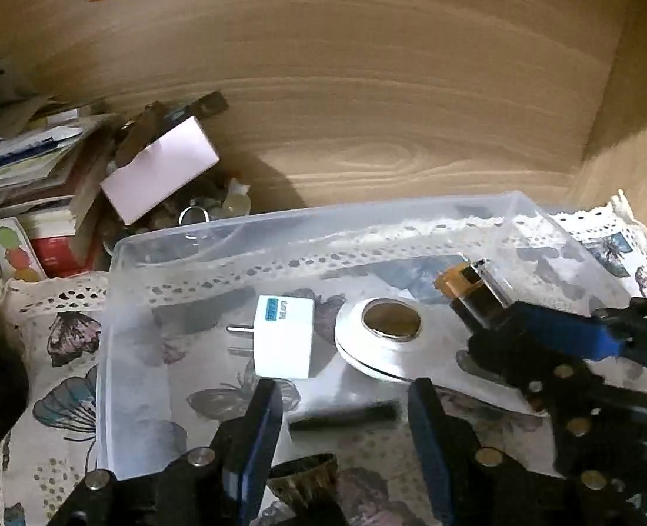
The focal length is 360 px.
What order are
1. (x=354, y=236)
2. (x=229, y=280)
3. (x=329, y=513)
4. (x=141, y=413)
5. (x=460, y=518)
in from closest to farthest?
(x=460, y=518) → (x=329, y=513) → (x=141, y=413) → (x=229, y=280) → (x=354, y=236)

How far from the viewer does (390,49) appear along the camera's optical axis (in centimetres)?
25.3

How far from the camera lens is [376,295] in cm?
24.3

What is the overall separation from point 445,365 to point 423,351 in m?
0.02

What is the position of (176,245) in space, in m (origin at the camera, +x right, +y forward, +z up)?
(-0.076, 0.175, 0.010)

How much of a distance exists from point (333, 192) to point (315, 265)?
9.8 cm

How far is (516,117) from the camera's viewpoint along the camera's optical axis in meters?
0.32

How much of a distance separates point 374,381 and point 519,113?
31.1 centimetres

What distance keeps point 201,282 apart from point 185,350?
0.04m

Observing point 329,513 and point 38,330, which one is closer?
point 329,513

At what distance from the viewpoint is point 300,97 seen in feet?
0.87

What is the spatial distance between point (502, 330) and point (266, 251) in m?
0.15

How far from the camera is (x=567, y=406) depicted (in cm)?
8.5

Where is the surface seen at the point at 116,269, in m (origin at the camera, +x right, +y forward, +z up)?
(-0.093, 0.143, -0.001)

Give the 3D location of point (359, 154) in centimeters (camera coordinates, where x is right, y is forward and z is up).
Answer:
(3.1, 31.1, 9.7)

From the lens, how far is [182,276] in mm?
205

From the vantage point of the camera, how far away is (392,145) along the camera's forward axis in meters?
0.31

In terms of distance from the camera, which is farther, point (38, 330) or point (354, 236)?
point (354, 236)

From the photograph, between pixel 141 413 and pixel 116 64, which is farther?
pixel 116 64

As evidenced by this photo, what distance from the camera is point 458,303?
0.502 ft

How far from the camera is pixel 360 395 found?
183mm

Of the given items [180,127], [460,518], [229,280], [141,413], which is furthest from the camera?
[229,280]

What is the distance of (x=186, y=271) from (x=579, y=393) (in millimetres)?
202
